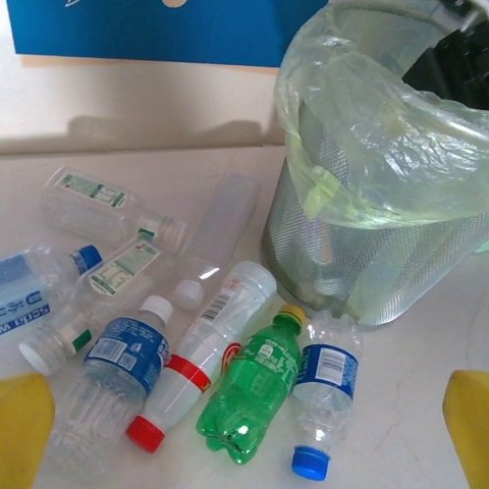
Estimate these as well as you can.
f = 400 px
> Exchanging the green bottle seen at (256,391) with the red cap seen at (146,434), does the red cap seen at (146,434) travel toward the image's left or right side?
right
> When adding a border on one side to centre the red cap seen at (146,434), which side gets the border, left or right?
left
